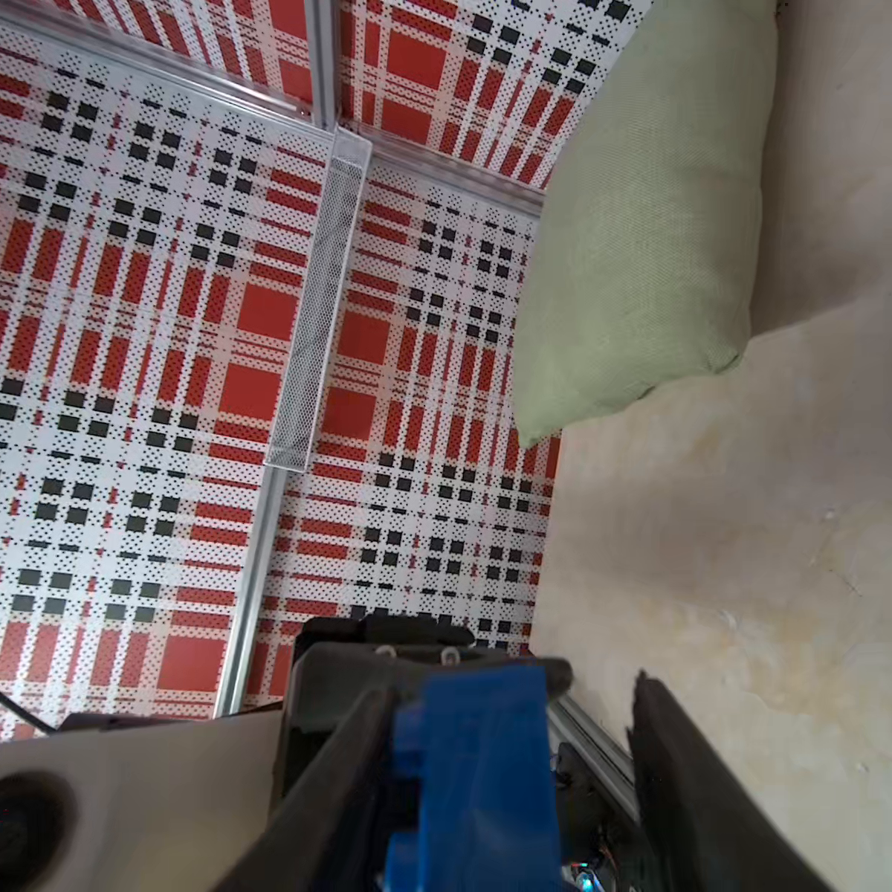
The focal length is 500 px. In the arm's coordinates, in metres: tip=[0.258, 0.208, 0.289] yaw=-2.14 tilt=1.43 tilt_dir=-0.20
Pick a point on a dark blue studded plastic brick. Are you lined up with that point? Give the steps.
Dark blue studded plastic brick: at (476, 772)
Spot straight below the gripper: right of the picture
Error right in the picture ≈ 0.016 m (measured parallel to the ground, though from here the point appears left of the landing spot)
Error up in the picture ≈ -0.011 m
Picture right, in the arm's axes = (cos(yaw), sin(yaw)) = (cos(-2.14), sin(-2.14)) = (-0.539, -0.842)
Picture up, in the arm's axes = (-sin(yaw), cos(yaw)) = (0.842, -0.539)
Move = error right × picture right + error up × picture up = 0.016 × (-0.539, -0.842) + (-0.011) × (0.842, -0.539) = (-0.018, -0.008) m
New position = tip + move = (0.258, 0.208) + (-0.018, -0.008) = (0.240, 0.200) m
Length of the move = √((-0.018)² + (-0.008)²) = 0.01970 m
Lined up (within 0.02 m)? 0.01970 < 0.02, so yes
